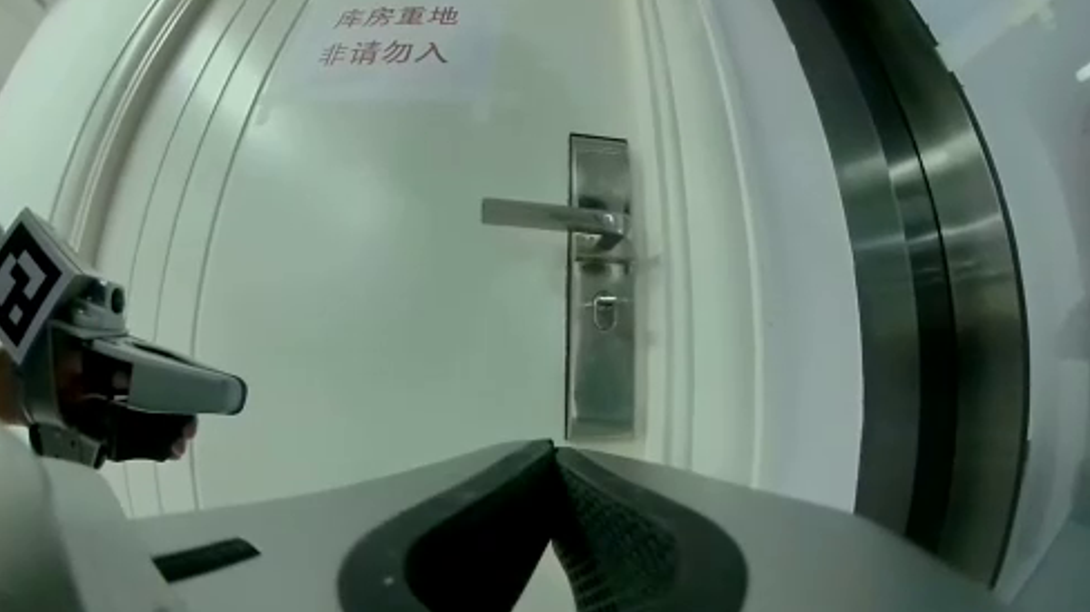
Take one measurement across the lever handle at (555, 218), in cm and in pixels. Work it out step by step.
Real span ≈ 13.2 cm
Edges: (481, 208), (627, 229)
Span in the image = sqrt((627 - 481)^2 + (229 - 208)^2) = 148 px
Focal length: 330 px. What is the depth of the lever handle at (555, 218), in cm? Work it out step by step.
Distance = focal length * real span / span in the image = 330 * 13.2 / 148 = 29.4 cm
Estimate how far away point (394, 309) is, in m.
0.317
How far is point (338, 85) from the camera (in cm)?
34.9
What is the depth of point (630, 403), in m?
0.325
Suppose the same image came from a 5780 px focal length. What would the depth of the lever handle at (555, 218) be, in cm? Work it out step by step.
Distance = focal length * real span / span in the image = 5780 * 13.2 / 148 = 515.5 cm
